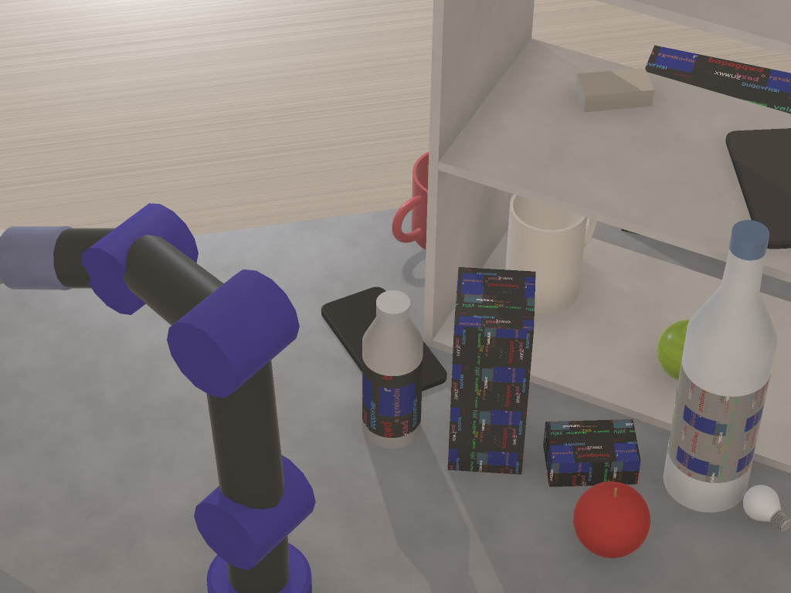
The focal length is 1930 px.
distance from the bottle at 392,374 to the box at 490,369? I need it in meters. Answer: 0.1m
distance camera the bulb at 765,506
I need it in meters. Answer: 1.7m
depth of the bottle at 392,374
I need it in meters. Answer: 1.7m
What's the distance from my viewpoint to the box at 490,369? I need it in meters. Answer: 1.7m
